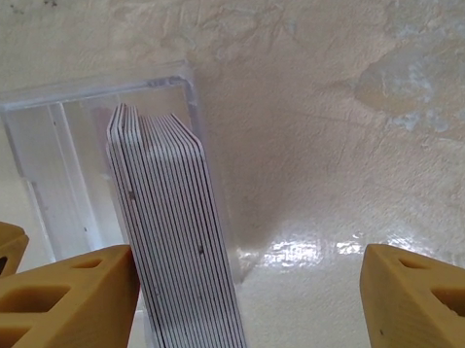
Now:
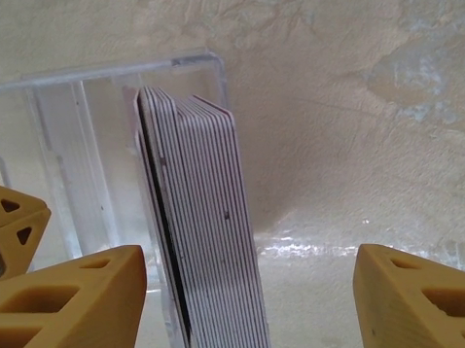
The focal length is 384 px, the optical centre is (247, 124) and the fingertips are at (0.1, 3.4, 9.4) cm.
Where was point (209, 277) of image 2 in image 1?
[186, 314]
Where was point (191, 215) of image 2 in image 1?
[163, 251]
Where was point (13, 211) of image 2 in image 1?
out of view
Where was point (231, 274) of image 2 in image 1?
[208, 310]
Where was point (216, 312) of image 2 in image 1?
out of view
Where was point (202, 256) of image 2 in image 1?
[178, 292]
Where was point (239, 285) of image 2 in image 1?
[218, 321]
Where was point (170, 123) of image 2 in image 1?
[136, 154]
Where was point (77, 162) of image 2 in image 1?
[56, 184]
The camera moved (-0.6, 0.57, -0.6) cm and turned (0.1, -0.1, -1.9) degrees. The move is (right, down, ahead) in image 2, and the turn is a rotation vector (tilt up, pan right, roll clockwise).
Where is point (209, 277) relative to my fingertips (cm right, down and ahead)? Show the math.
Match in image 1: (186, 314)
Lens distortion: small
With the camera's turn undone = (186, 314) rotated by (-0.1, 0.1, 1.9) degrees = (180, 313)
Parallax in y = 313 - 277 = 36 px
Pixels from centre = 313 - 124 = 189 px
Depth = (focal length * move down - pixels from centre * move ahead) / parallax = (384 * 0.57 - 189 * (-0.6)) / 36 = (218.88 - (-113.4)) / 36 = 332.28 / 36 = 9.2 cm
Right of the camera = (x - centre x) * depth / focal length = (209 - 247) * 9.2 / 384 = -0.9 cm
Down from the camera = (y - centre y) * depth / focal length = (277 - 124) * 9.2 / 384 = 3.7 cm
From the fingertips = (right, down, depth) - fingertips = (-0.9, 3.7, 9.2) - (0.1, 3.4, 9.4) = (-1.0, 0.3, -0.2) cm
Is that point where the fingertips would close? yes
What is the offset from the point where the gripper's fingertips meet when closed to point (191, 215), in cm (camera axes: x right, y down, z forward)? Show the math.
Match in image 1: (163, 251)
Lens distortion: small
With the camera's turn undone = (163, 251) rotated by (-0.1, 0.1, 1.9) degrees = (159, 249)
Parallax in y = 249 - 215 = 34 px
Pixels from centre = 249 - 124 = 125 px
Depth = (focal length * move down - pixels from centre * move ahead) / parallax = (384 * 0.57 - 125 * (-0.6)) / 34 = (218.88 - (-75)) / 34 = 293.88 / 34 = 8.6 cm
Right of the camera = (x - centre x) * depth / focal length = (191 - 247) * 8.6 / 384 = -1.3 cm
Down from the camera = (y - centre y) * depth / focal length = (215 - 124) * 8.6 / 384 = 2.0 cm
From the fingertips = (right, down, depth) - fingertips = (-1.3, 2.0, 8.6) - (0.1, 3.4, 9.4) = (-1.4, -1.4, -0.8) cm
Is that point where the fingertips would close? maybe
